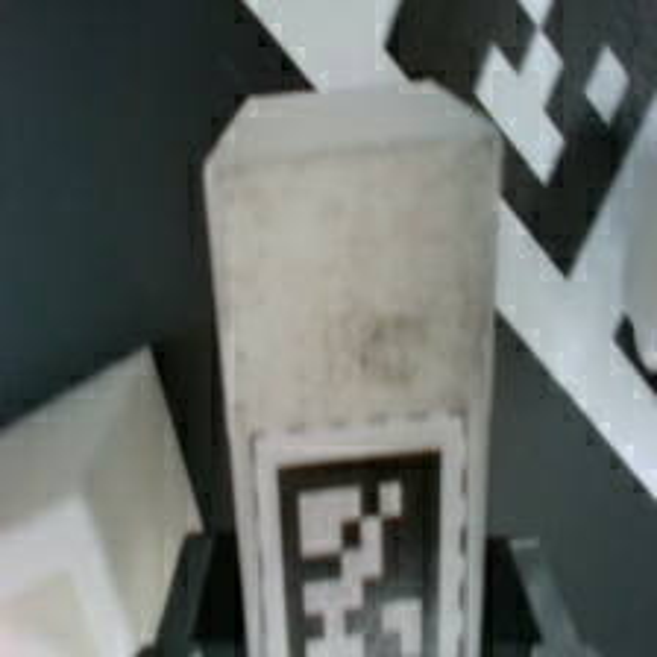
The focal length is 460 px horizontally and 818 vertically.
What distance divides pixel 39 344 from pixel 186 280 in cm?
3.6

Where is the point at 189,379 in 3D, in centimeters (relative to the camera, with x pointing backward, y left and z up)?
(-10.8, 3.3, -0.7)

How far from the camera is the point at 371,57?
92 millimetres

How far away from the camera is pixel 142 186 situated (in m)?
0.10

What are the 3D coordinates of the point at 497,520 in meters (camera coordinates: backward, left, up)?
(-0.114, -0.040, -0.027)

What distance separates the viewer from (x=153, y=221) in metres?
0.10

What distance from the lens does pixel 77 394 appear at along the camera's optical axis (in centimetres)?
10.6

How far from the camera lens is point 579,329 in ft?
0.34

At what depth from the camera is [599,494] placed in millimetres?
111

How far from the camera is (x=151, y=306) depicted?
10.4 centimetres

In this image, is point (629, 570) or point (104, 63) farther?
point (629, 570)

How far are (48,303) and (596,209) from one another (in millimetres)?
120

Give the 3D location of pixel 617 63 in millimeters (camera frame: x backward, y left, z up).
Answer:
(-92, -57, 29)

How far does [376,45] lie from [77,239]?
0.07 m

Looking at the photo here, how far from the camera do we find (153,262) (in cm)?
10.2

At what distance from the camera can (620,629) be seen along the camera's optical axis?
0.12 metres

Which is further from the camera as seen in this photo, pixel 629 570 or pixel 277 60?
pixel 629 570

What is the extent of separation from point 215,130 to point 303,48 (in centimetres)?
2.1
